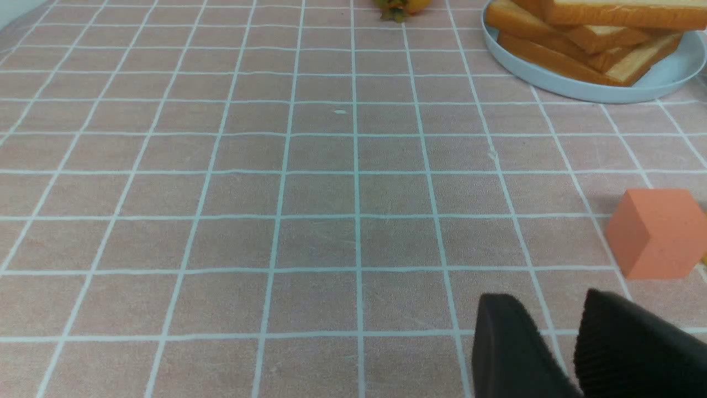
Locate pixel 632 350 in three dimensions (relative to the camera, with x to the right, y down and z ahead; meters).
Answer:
(0.053, 0.028, 0.097)

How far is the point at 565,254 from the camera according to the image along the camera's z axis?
13.03 inches

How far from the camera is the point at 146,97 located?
0.43 metres

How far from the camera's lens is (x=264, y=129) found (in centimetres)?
40.8

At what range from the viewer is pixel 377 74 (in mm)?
484

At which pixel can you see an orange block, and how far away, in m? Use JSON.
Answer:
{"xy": [657, 232], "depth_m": 0.267}

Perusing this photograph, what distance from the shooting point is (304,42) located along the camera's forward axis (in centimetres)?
52.6

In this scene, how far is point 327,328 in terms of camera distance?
27.4 centimetres

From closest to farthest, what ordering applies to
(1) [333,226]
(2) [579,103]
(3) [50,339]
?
(3) [50,339] < (1) [333,226] < (2) [579,103]

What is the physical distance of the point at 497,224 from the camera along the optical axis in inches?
13.65

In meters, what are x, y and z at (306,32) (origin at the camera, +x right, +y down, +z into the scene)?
(-0.054, -0.186, 0.538)

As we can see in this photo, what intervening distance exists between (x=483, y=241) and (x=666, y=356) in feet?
0.80

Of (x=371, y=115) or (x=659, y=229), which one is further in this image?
(x=371, y=115)

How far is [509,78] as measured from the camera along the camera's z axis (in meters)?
0.46

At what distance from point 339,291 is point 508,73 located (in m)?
0.29

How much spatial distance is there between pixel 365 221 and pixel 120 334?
0.16 meters

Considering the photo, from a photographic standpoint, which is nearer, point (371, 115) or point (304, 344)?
point (304, 344)

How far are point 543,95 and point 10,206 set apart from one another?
0.42 m
